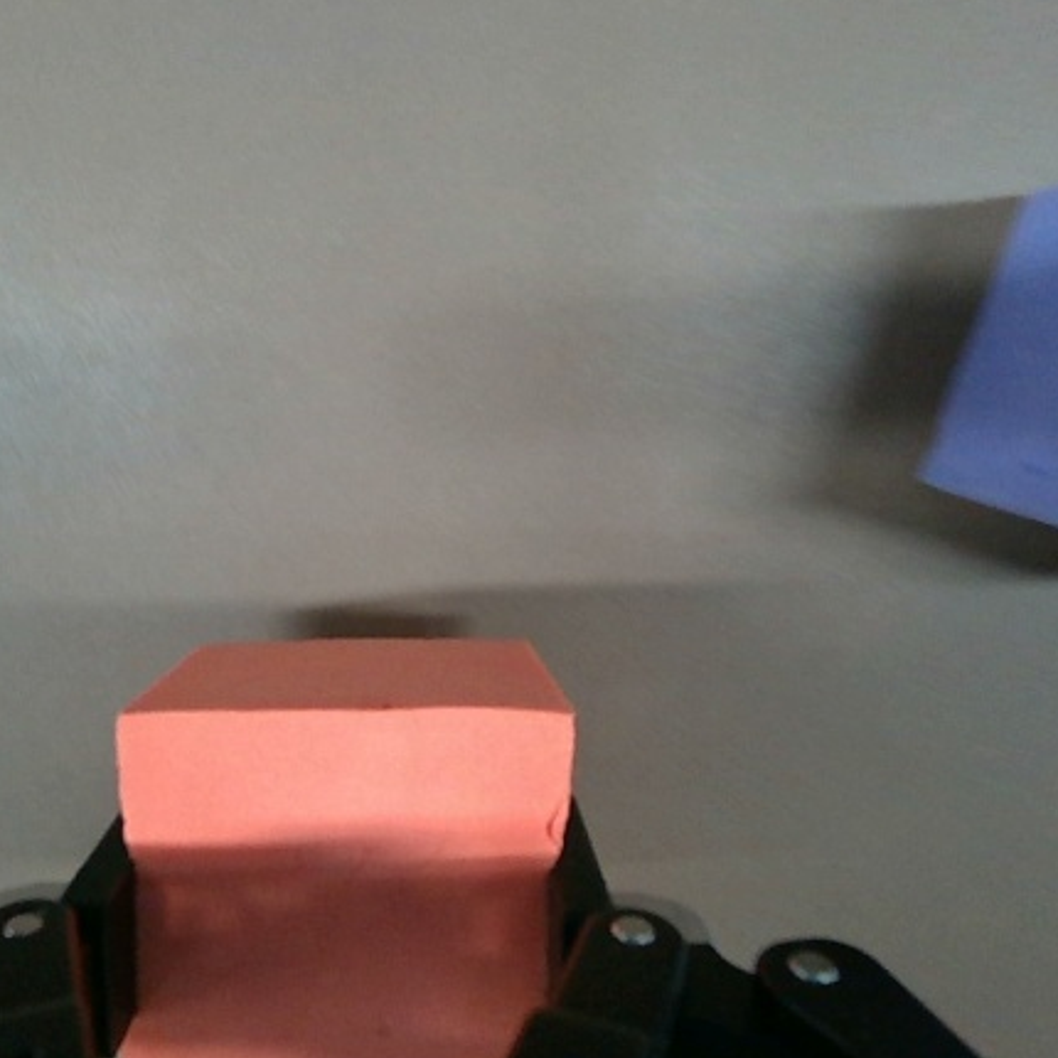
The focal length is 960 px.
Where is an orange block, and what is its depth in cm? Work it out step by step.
Pixel: (343, 808)
Edge pixels: (136, 862), (552, 862)
Apparent size = 552 - 136 = 416 px
Real size ~ 5.6 cm
Depth = focal length * real size / apparent size = 960 * 5.6 / 416 = 12.9 cm
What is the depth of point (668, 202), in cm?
19.5
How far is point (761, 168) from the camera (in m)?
0.193
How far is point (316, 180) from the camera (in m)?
0.197
